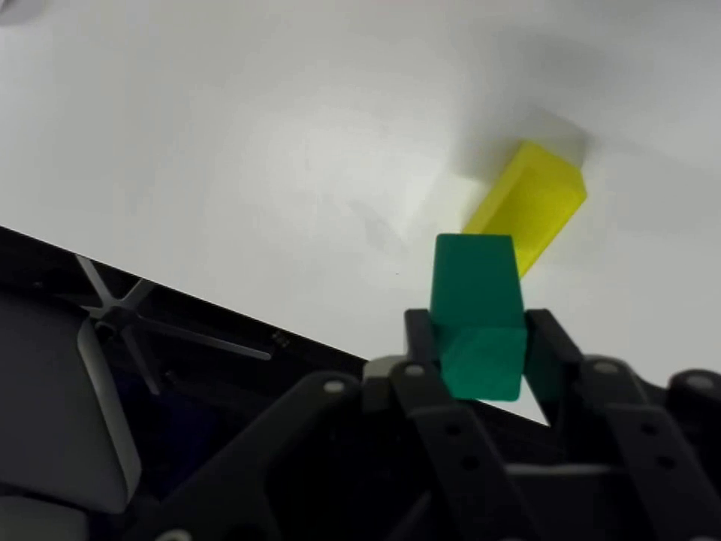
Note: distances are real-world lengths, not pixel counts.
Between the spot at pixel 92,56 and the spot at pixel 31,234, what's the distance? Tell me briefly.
Just about 126 millimeters.
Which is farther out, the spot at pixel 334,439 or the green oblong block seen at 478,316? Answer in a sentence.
The green oblong block seen at 478,316 is more distant.
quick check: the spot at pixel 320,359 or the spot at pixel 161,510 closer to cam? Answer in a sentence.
It looks like the spot at pixel 161,510 is nearer.
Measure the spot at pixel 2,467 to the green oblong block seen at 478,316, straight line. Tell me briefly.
About 1033 millimeters apart.
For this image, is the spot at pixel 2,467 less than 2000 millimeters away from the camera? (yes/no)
Yes
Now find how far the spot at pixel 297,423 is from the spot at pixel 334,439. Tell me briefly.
11 millimeters
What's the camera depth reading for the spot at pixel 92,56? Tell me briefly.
About 265 millimeters from the camera.
